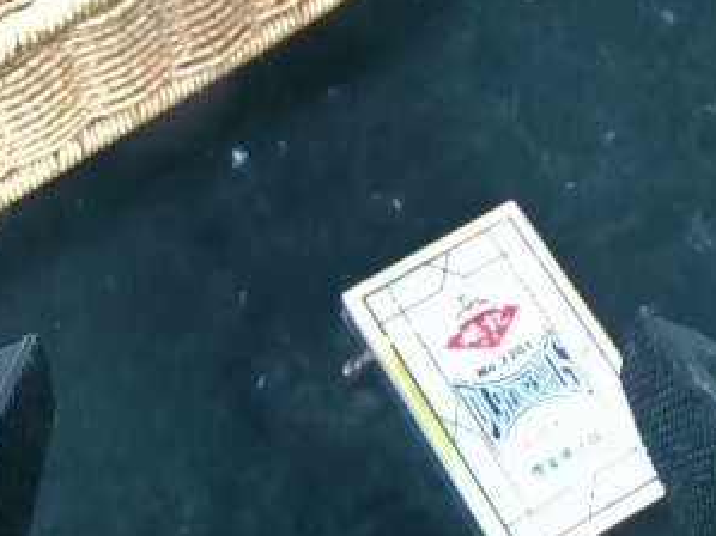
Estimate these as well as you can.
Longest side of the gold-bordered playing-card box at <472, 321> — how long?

Approximately 3.8 inches.

